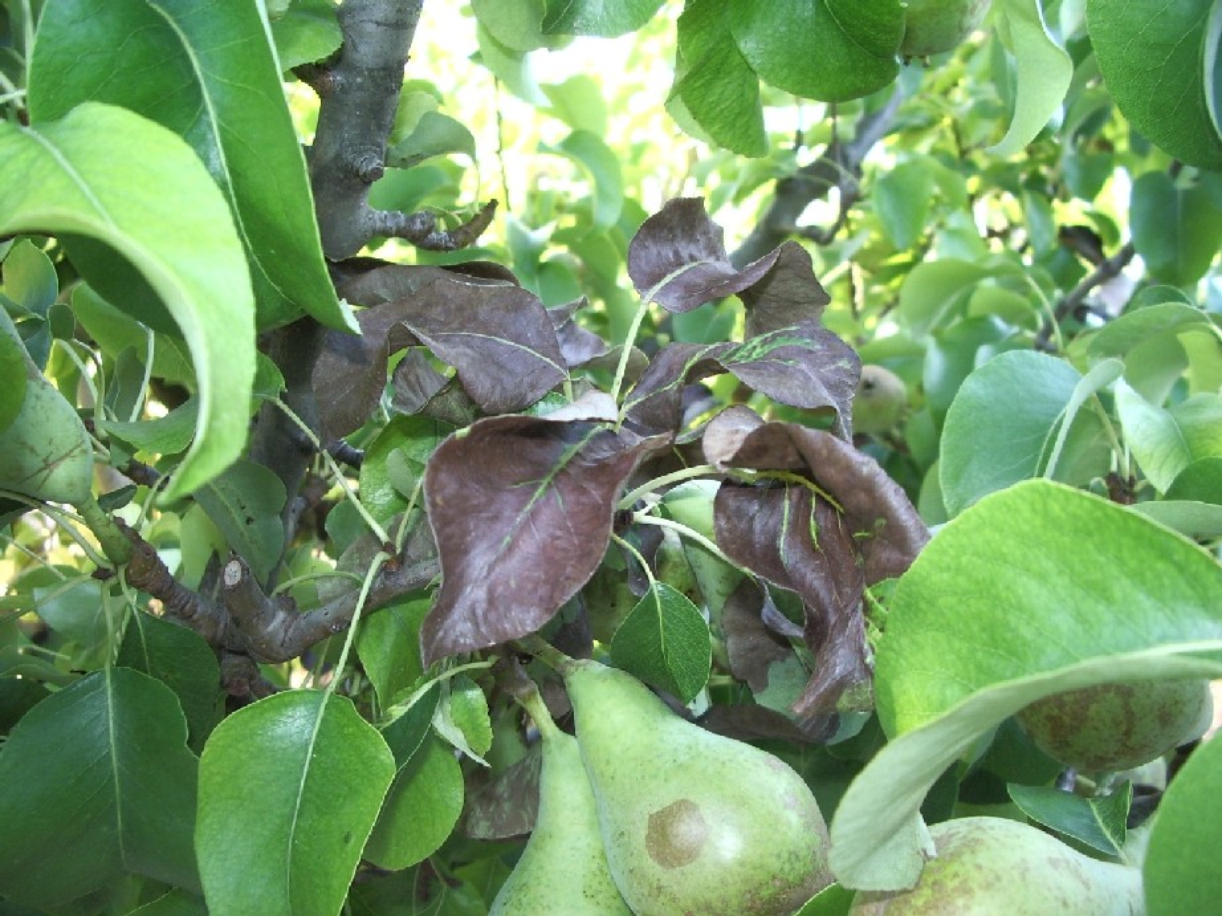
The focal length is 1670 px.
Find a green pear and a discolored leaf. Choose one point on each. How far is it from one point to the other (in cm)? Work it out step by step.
Green pear: at (1117, 723), depth ≈ 49.9 cm
Discolored leaf: at (517, 522), depth ≈ 41.8 cm
Offset across the image ≈ 18.6 cm
Depth offset = 49.9 − 41.8 = 8.1 cm
Total distance = √(offset across the image² + depth offset²) = √(18.6² + 8.1²) = 20.3 cm
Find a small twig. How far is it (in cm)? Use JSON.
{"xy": [428, 228], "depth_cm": 54.3}
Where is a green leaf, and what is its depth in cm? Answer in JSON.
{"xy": [1002, 424], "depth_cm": 57.5}
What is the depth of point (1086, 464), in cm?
66.9
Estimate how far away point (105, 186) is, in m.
0.36
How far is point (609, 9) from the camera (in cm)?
48.9
